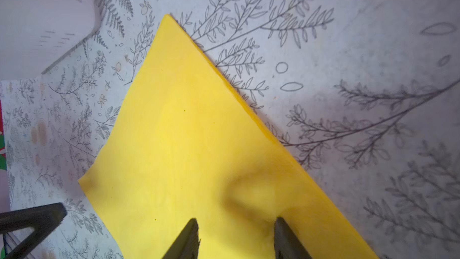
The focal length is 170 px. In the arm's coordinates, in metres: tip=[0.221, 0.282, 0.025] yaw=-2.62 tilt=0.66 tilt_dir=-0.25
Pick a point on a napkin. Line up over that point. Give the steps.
Napkin: at (197, 147)
Spot straight below the gripper: (243, 220)
Gap right in the picture ≈ -0.036 m
Gap up in the picture ≈ 0.040 m
Picture right, in the arm's axes = (cos(yaw), sin(yaw)) = (cos(-2.62), sin(-2.62)) = (-0.867, -0.498)
Picture up, in the arm's axes = (-sin(yaw), cos(yaw)) = (0.498, -0.867)
Move = gap right * picture right + gap up * picture up = -0.036 * (-0.867, -0.498) + 0.040 * (0.498, -0.867) = (0.051, -0.017) m
Goal = tip + move = (0.221, 0.282) + (0.051, -0.017) = (0.272, 0.265) m
Distance to move = sqrt(0.051^2 + (-0.017)^2) = 0.054 m
Lined up already (within 0.02 m)? 0.054 >= 0.02, so no
